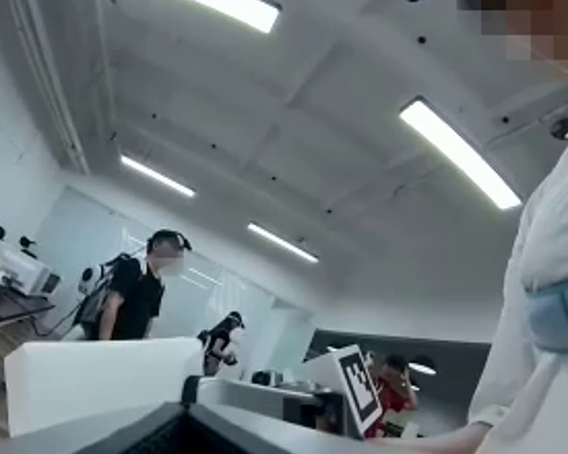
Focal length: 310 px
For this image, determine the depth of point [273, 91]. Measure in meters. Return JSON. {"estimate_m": 3.38}
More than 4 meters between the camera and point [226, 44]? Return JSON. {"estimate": false}
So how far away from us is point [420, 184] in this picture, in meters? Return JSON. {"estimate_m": 3.93}
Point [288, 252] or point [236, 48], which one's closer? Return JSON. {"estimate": "point [236, 48]"}
